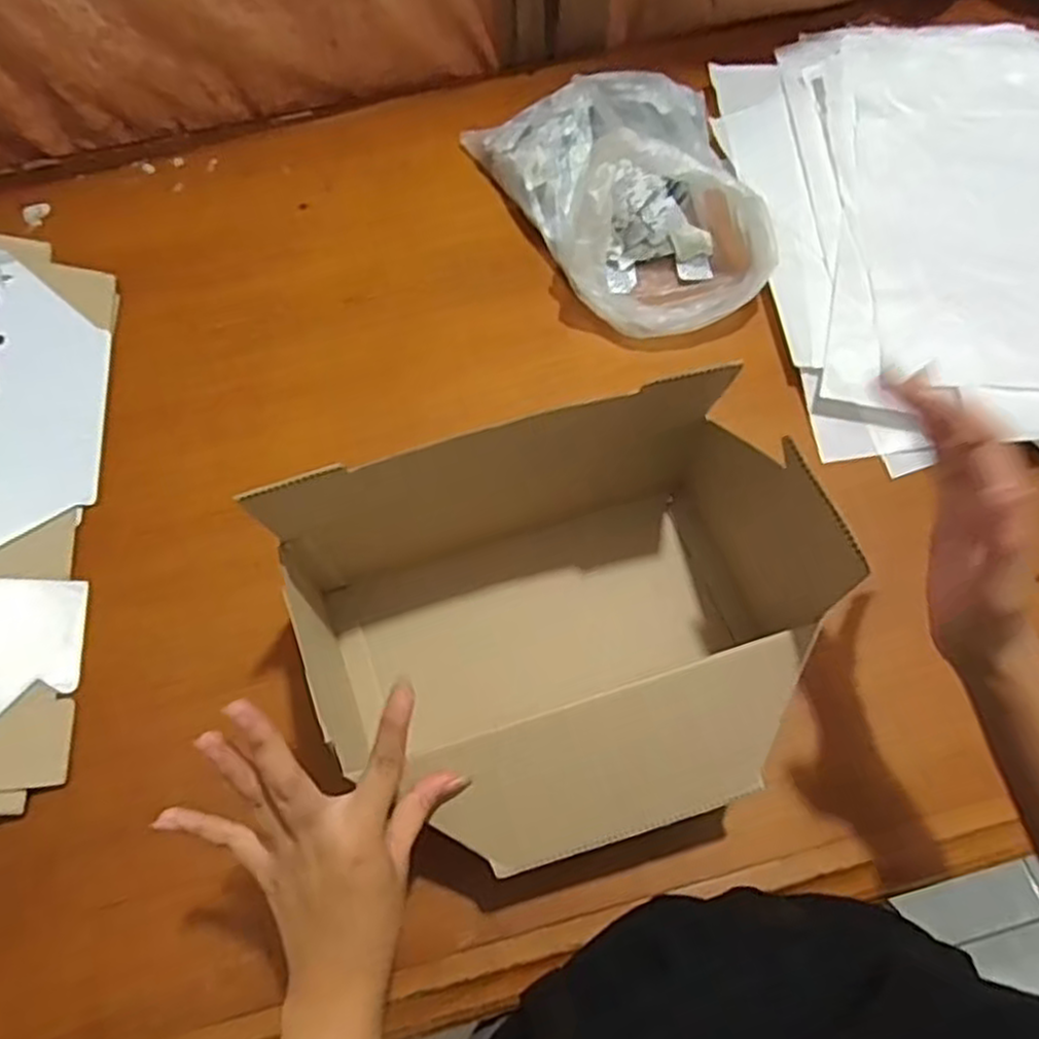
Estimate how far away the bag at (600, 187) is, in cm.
63.6
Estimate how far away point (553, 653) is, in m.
0.435
